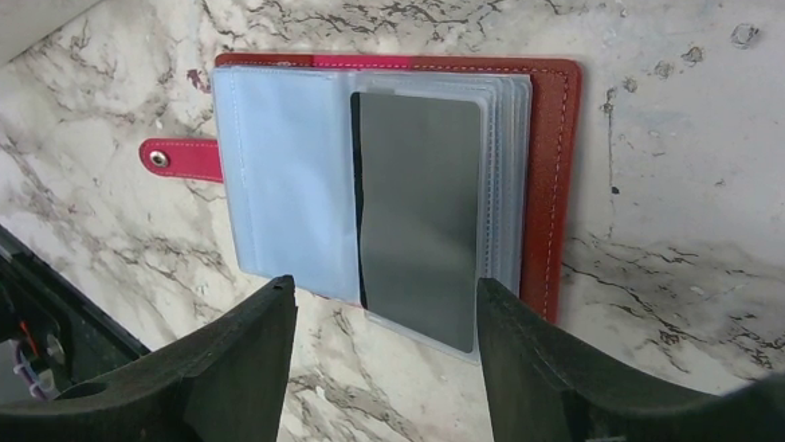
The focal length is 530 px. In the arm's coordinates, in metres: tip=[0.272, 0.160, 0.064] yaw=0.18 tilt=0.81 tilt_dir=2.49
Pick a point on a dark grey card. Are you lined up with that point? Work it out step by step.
Dark grey card: at (417, 145)
Where the gripper would land if it went straight down: (448, 252)
Error right in the image ≈ -0.011 m
Error up in the image ≈ 0.035 m
Image right, in the arm's axes = (cos(yaw), sin(yaw)) = (cos(0.18), sin(0.18)) = (0.984, 0.179)
Image up, in the arm's axes = (-sin(yaw), cos(yaw)) = (-0.179, 0.984)
Move = error right × image right + error up × image up = -0.011 × (0.984, 0.179) + 0.035 × (-0.179, 0.984) = (-0.017, 0.032) m
New position = tip + move = (0.272, 0.160) + (-0.017, 0.032) = (0.255, 0.192) m
Length of the move = √((-0.017)² + 0.032²) = 0.036 m
Lined up (within 0.02 m)? 0.036 ≥ 0.02, so no
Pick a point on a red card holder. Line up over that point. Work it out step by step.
Red card holder: at (181, 159)
Where the gripper would land if it went straight down: (448, 252)
Error right in the image ≈ -0.157 m
Error up in the image ≈ 0.016 m
Image right, in the arm's axes = (cos(yaw), sin(yaw)) = (cos(0.18), sin(0.18)) = (0.984, 0.179)
Image up, in the arm's axes = (-sin(yaw), cos(yaw)) = (-0.179, 0.984)
Move = error right × image right + error up × image up = -0.157 × (0.984, 0.179) + 0.016 × (-0.179, 0.984) = (-0.157, -0.012) m
New position = tip + move = (0.272, 0.160) + (-0.157, -0.012) = (0.115, 0.148) m
Length of the move = √((-0.157)² + (-0.012)²) = 0.157 m
Lined up before moving (within 0.02 m)? 0.157 ≥ 0.02, so no
